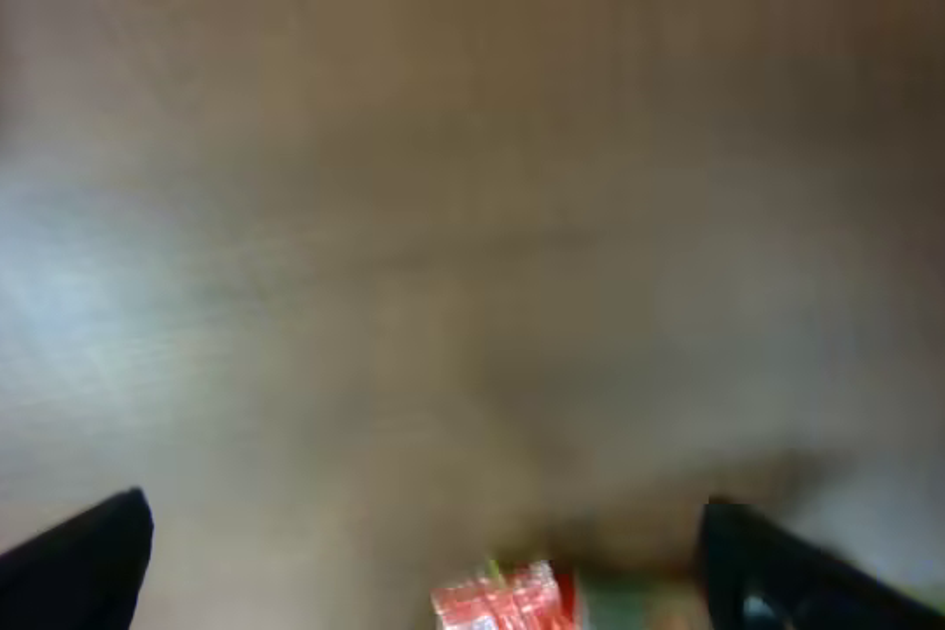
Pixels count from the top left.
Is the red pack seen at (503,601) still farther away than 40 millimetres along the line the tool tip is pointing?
yes

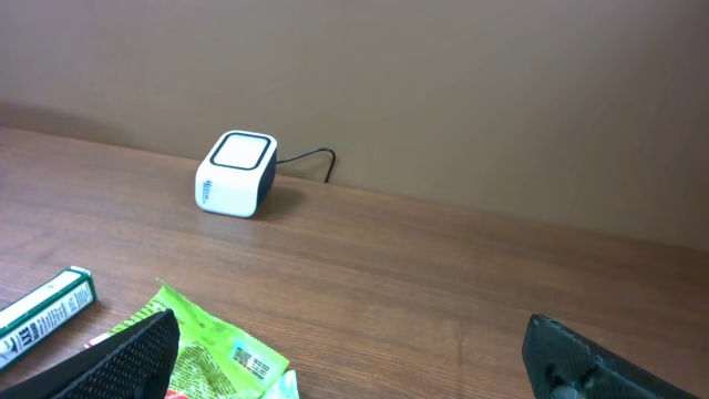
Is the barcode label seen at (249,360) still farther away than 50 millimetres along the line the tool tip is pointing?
yes

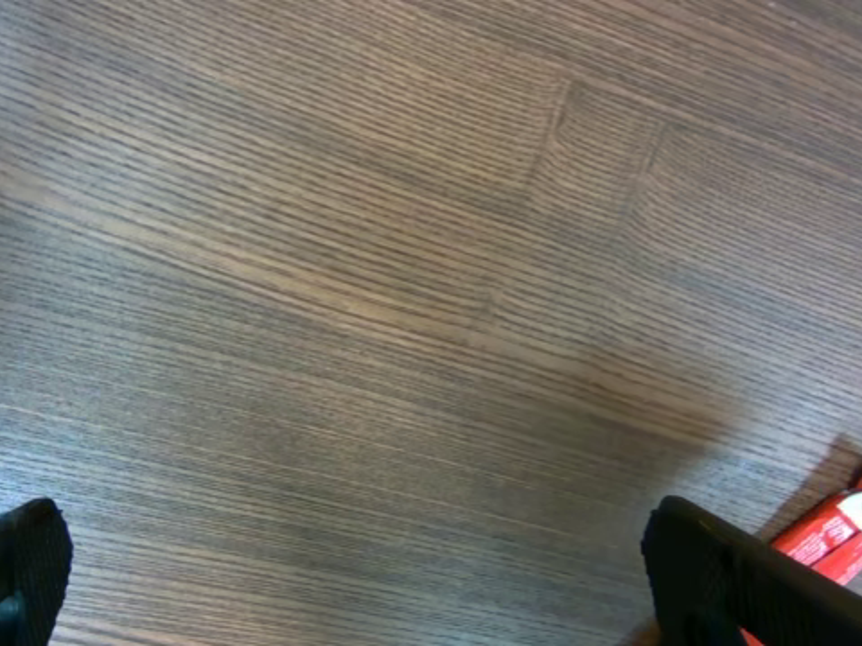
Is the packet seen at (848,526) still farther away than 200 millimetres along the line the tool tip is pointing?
no

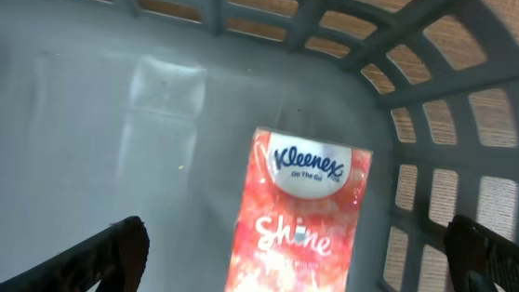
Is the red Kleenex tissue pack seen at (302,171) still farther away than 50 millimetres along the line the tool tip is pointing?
no

